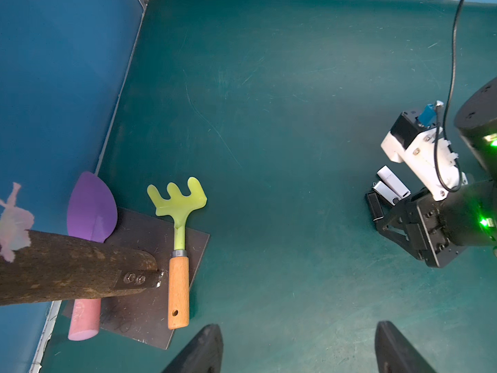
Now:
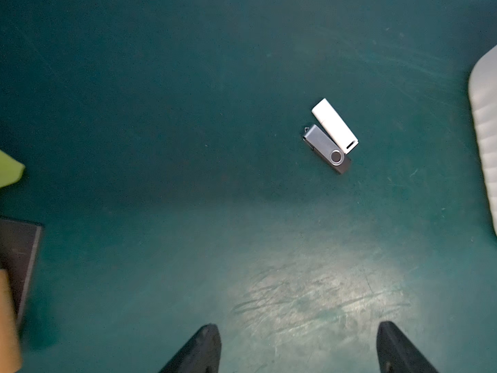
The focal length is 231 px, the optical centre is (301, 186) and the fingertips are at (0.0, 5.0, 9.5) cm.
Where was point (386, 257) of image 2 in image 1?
[440, 278]
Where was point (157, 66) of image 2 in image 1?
[283, 146]
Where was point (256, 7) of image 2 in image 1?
[341, 116]
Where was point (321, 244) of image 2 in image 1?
[388, 264]
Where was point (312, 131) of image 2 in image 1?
[378, 184]
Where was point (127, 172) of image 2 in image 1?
[261, 205]
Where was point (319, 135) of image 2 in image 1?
[383, 187]
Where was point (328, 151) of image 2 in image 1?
[390, 197]
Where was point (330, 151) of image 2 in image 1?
[392, 197]
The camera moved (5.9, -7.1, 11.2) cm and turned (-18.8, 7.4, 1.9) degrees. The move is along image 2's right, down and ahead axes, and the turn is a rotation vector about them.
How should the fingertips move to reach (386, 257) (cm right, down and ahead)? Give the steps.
In image 1: (440, 278)
Lens distortion: small
With the camera's turn undone = (440, 278) rotated by (18.8, -7.4, -1.9) degrees = (396, 191)
Parallax in y = 191 - 257 = -66 px
Pixels from centre = 191 - 186 = 5 px
Depth = (focal length * move down - pixels from centre * move ahead) / parallax = (231 * (-7.1) - 5 * 11.2) / (-66) = (-1640.1 - 56) / (-66) = -1696.1 / (-66) = 25.7 cm
Right of the camera ~ 9.5 cm
Down from the camera ~ 7.4 cm
Offset = (right, down, depth) - fingertips = (9.5, 7.4, 25.7) - (0.0, 5.0, 9.5) = (9.5, 2.4, 16.2) cm
Would the fingertips close on that exact spot? no
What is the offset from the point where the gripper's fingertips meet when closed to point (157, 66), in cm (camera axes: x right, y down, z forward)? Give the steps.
In image 1: (283, 146)
Lens distortion: small
With the camera's turn undone = (283, 146) rotated by (18.8, -7.4, -1.9) degrees = (245, 59)
Parallax in x = 245 - 157 = 88 px
Pixels from centre = 245 - 301 = -56 px
Depth = (focal length * move right - pixels from centre * move ahead) / parallax = (231 * 5.9 - (-56) * 11.2) / 88 = (1362.9 - (-627.2)) / 88 = 1990.1 / 88 = 22.6 cm
Right of the camera ~ -14.1 cm
Down from the camera ~ -11.1 cm
Offset = (right, down, depth) - fingertips = (-14.1, -11.1, 22.6) - (0.0, 5.0, 9.5) = (-14.1, -16.1, 13.1) cm
Would the fingertips close on that exact spot? no
